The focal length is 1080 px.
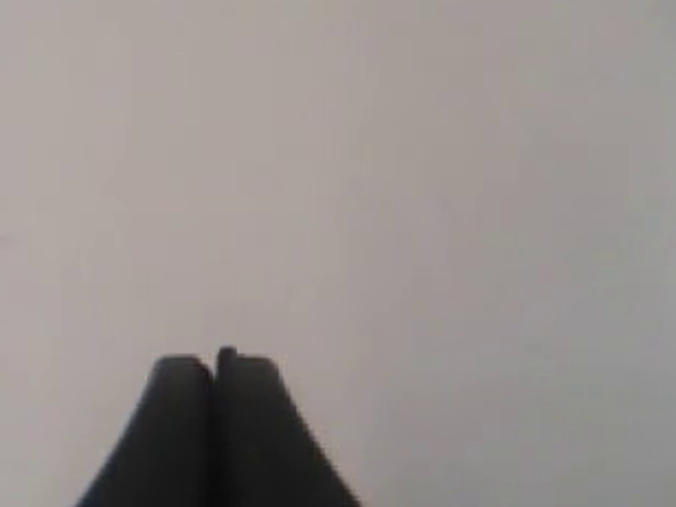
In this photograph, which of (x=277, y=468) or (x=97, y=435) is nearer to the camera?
(x=277, y=468)

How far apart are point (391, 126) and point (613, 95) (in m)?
0.065

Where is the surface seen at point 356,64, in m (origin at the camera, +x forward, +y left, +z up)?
(0.318, -0.006, 0.056)

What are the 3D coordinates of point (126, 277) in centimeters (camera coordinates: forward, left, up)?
(26.5, 5.2, -0.6)

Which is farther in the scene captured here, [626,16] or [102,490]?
[626,16]

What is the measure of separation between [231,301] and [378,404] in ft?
0.141

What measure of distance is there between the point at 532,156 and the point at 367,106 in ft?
0.153

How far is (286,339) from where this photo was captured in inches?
10.16

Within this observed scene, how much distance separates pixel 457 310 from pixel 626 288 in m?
0.042

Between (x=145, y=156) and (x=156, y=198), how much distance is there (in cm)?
1.5

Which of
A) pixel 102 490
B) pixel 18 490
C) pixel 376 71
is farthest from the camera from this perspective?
pixel 376 71

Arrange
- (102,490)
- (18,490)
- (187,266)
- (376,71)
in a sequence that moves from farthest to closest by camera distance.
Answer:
(376,71) > (187,266) > (18,490) > (102,490)

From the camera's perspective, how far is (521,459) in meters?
0.245

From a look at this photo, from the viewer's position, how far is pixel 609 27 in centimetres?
33.7

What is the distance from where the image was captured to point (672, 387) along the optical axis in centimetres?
25.9

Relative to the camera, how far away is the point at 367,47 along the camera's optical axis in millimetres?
323

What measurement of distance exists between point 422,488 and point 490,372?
34mm

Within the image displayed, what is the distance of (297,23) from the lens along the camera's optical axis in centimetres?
32.8

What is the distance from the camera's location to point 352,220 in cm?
28.2

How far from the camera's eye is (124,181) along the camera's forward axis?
0.284 metres

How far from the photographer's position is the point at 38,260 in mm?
266

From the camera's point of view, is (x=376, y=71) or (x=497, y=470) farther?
(x=376, y=71)

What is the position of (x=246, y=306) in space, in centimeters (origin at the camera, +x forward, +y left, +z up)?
(26.3, 2.2, -1.3)
